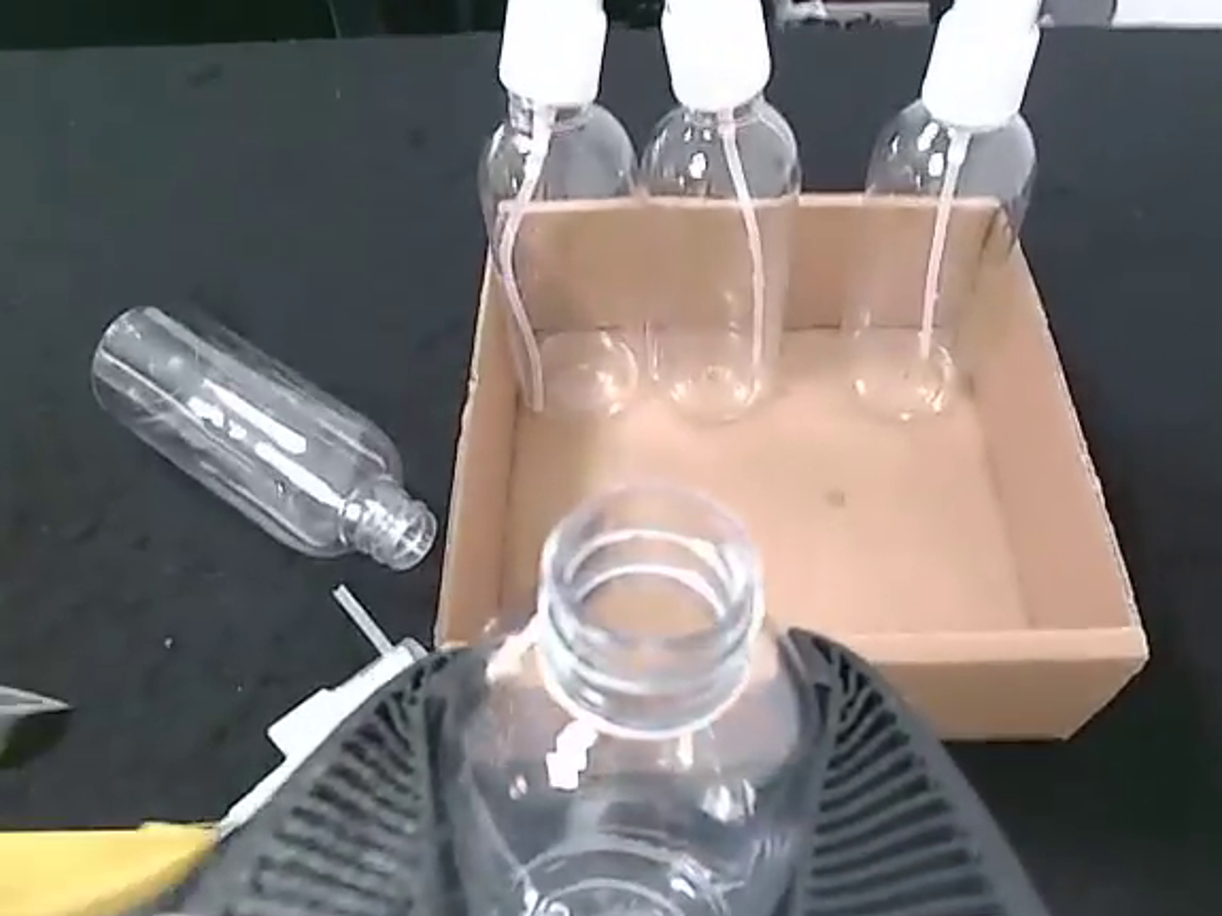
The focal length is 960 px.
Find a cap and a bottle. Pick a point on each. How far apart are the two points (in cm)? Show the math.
Cap: pixel (715, 41), depth ≈ 21.7 cm
Bottle: pixel (300, 462), depth ≈ 25.8 cm
Difference in the image plane ≈ 14.3 cm
Depth difference = 25.8 − 21.7 = 4.1 cm
Straight-line distance = √(difference in the image plane² + depth difference²) = √(14.3² + 4.1²) = 14.9 cm
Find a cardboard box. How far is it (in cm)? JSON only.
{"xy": [946, 547], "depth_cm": 26.2}
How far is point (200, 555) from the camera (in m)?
0.270
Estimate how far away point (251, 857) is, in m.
0.086
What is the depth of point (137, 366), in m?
0.277
